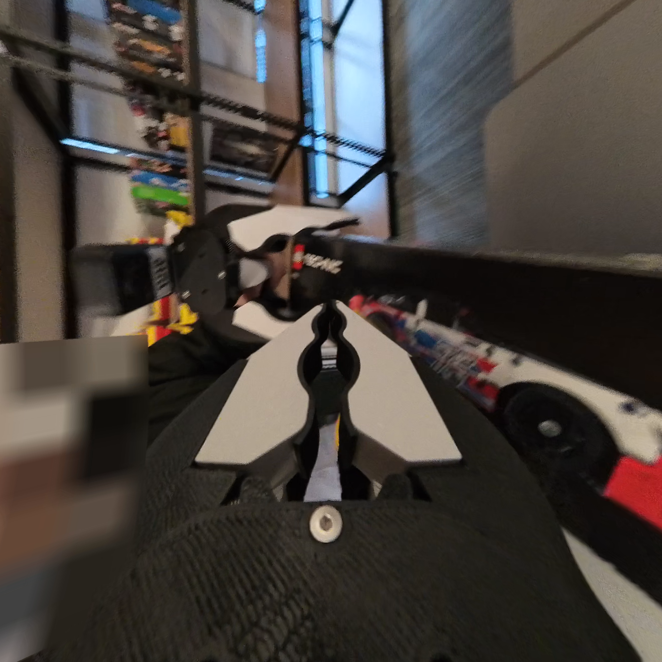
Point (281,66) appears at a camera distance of 165.6 centimetres.
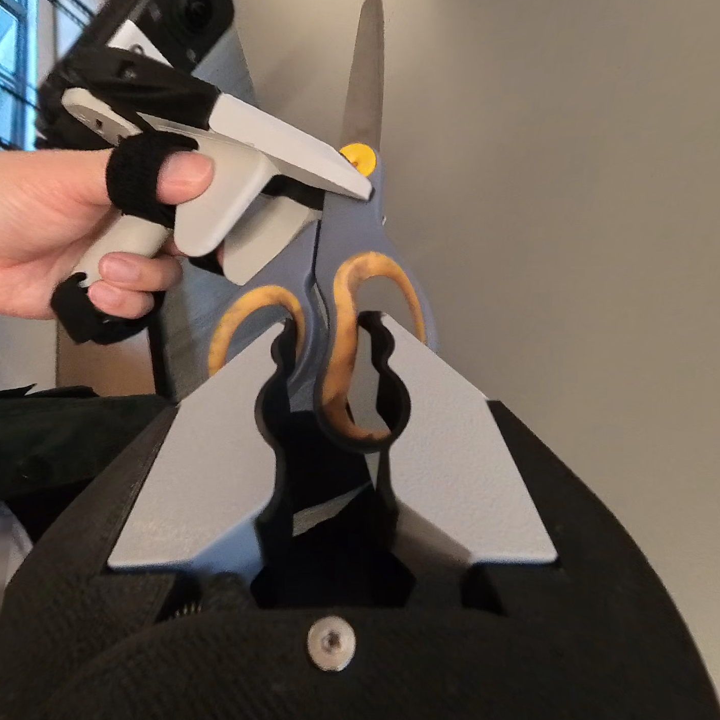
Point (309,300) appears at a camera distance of 15.1 centimetres.
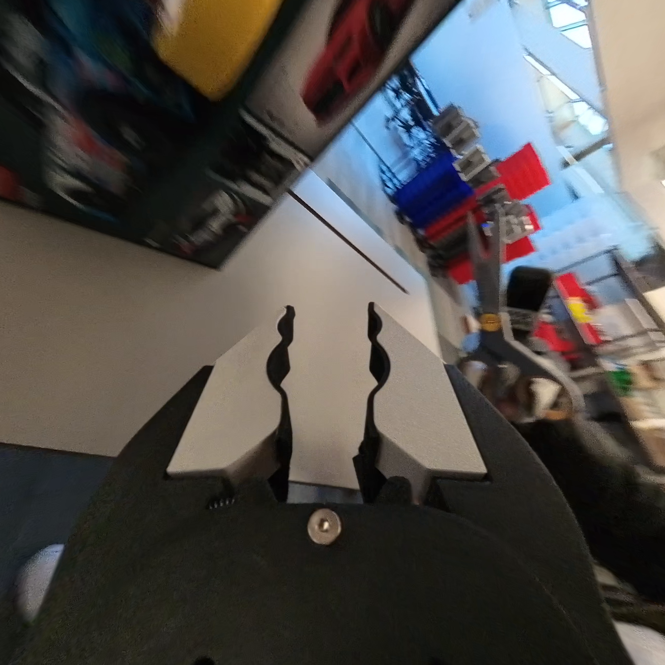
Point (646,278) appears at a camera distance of 383.2 centimetres.
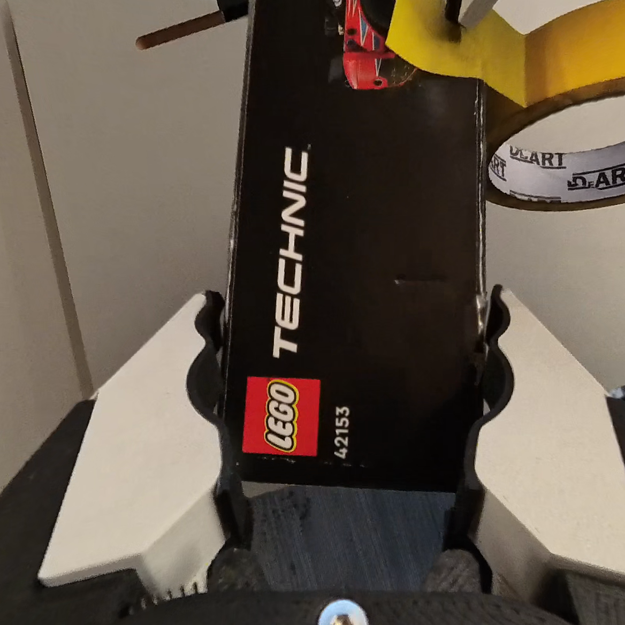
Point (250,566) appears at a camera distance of 6.0 centimetres.
